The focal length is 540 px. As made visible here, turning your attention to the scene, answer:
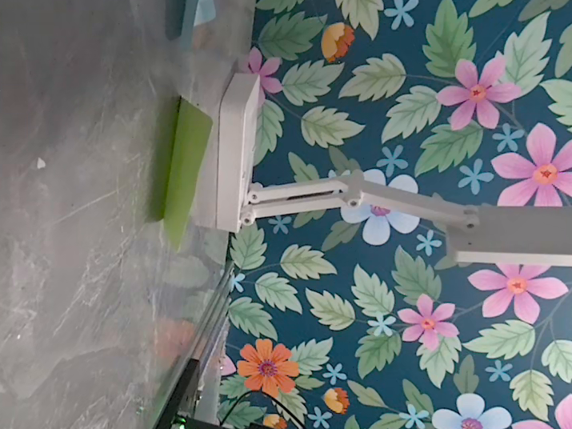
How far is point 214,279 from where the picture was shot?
59.4 cm

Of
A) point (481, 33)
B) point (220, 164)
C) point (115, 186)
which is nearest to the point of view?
point (115, 186)

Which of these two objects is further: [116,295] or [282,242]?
[282,242]

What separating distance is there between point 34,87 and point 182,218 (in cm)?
19.4

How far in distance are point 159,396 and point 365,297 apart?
15.13 inches

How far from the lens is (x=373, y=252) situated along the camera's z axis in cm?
73.1

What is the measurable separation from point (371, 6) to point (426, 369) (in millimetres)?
435

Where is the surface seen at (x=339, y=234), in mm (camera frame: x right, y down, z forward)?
(61, 26, 727)

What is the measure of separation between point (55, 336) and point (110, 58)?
0.116 m

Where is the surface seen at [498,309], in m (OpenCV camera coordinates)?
(0.250, 0.114, 0.736)

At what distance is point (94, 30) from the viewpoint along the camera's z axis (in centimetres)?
20.9

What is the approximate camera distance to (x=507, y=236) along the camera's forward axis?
0.546 meters

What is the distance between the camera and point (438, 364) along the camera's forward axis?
764mm

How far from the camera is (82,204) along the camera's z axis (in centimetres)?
22.0

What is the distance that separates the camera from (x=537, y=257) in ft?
1.740

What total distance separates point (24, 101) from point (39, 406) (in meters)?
0.118

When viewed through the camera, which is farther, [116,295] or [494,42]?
[494,42]

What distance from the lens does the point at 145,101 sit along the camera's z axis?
283 mm

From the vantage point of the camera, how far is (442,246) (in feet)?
2.366

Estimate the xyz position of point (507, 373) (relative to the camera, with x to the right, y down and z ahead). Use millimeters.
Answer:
(271, 194, 758)

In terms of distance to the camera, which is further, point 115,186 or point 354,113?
point 354,113

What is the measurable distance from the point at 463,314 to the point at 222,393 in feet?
1.144

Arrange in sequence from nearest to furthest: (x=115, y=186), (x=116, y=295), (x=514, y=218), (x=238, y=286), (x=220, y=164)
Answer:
1. (x=115, y=186)
2. (x=116, y=295)
3. (x=220, y=164)
4. (x=514, y=218)
5. (x=238, y=286)
